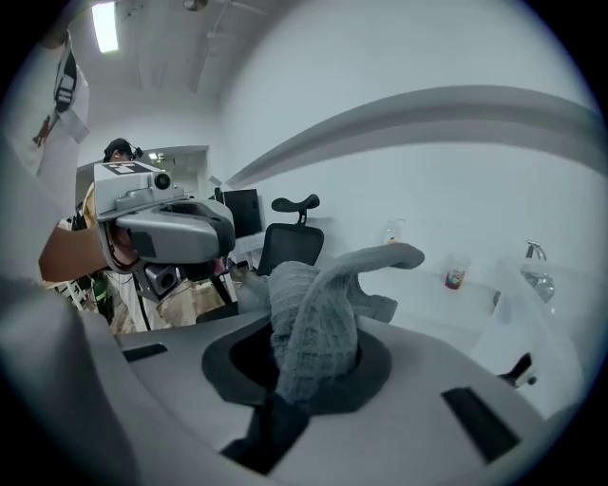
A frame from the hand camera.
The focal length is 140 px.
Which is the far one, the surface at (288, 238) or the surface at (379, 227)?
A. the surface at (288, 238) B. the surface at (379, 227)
A.
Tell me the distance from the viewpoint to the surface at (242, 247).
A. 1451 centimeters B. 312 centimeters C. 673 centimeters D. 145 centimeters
D.
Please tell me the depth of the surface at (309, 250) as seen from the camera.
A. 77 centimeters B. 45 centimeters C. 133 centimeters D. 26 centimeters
A.
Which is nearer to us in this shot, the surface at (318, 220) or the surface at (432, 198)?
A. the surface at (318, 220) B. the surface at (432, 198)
B.
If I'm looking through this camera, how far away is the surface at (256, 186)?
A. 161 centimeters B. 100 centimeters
A.
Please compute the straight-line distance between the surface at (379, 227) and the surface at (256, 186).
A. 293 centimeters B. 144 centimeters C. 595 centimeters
B.
